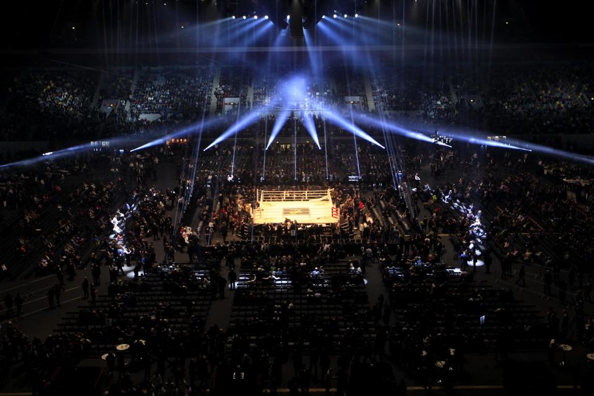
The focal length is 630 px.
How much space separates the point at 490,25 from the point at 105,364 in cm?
4655

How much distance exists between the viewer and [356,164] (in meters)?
41.7

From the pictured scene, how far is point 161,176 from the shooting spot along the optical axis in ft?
132

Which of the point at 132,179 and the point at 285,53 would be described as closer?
the point at 132,179

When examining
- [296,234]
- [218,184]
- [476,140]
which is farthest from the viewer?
[476,140]

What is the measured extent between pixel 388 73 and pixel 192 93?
1688cm

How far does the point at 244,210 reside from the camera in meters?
33.3

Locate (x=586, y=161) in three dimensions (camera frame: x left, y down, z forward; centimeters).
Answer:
(-1857, -232, 4066)

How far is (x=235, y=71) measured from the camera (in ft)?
182

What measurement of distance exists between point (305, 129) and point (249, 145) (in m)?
4.74

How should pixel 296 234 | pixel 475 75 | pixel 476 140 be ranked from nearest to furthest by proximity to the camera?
pixel 296 234 < pixel 476 140 < pixel 475 75

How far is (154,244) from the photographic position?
2945 cm

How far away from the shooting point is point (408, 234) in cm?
2962

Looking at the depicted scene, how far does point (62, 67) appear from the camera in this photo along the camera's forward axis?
181ft

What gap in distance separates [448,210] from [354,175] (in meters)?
8.57

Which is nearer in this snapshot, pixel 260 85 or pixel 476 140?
pixel 476 140

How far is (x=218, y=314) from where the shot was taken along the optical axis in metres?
21.6

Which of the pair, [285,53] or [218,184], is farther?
[285,53]

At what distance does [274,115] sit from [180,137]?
7569 millimetres

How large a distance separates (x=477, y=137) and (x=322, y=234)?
65.4 ft

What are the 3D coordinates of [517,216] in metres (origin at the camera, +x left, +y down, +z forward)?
(-10.57, 0.90, 30.42)

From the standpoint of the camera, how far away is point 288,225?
30.0 m

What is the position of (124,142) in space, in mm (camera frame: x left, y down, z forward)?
(12398, -3970, 45500)
